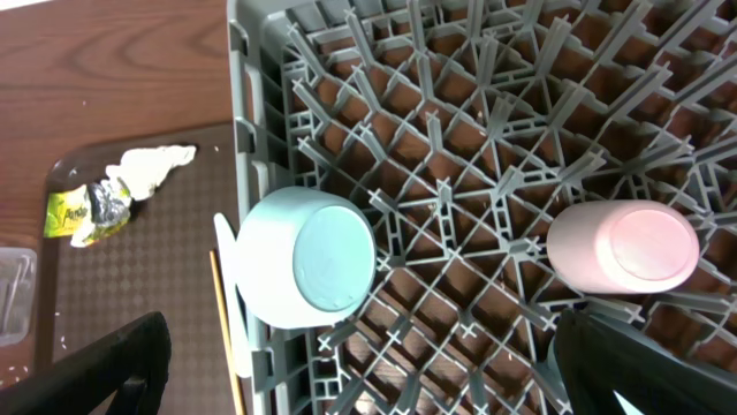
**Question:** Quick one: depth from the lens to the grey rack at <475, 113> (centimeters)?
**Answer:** Depth: 36.3 cm.

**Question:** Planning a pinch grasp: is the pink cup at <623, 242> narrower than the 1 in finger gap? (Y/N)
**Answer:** N.

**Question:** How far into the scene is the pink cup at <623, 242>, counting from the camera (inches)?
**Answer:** Depth: 9.1 in.

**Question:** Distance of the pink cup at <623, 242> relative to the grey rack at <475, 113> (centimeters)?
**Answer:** roughly 18.2 cm

